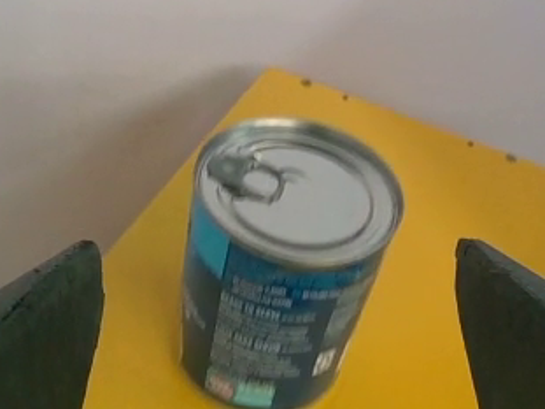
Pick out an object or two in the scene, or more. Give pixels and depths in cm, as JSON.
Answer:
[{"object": "can", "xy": [286, 262], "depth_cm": 25.1}]

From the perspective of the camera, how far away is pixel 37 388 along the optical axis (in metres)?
0.11

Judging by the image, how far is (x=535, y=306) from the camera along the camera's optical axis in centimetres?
10.4

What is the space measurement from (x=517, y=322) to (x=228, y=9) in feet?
1.56

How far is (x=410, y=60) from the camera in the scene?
651 mm

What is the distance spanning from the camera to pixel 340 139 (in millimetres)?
305

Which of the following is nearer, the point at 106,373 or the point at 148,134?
the point at 106,373

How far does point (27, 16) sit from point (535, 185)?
15.27 inches

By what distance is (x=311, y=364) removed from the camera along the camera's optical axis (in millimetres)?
293

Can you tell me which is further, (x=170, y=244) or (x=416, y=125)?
(x=416, y=125)

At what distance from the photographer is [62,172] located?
23.73 inches

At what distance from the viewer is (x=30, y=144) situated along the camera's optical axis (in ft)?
1.88

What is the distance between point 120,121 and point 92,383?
1.028 feet

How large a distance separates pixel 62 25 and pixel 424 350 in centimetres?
34.9

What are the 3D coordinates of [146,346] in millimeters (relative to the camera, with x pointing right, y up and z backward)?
(-61, -69, -337)

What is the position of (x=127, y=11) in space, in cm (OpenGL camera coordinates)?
(-11.1, 14.7, -51.7)

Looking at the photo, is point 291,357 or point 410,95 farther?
point 410,95

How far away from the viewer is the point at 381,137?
49.5 cm
